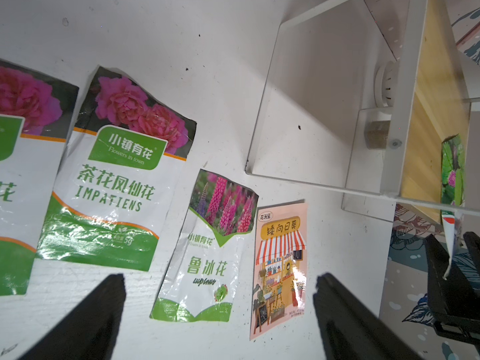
How wide is the seed bag at pixel (131, 138), for grasping purposes? Measure in centimeters. Roughly is fine.
Answer: Just about 10 centimetres.
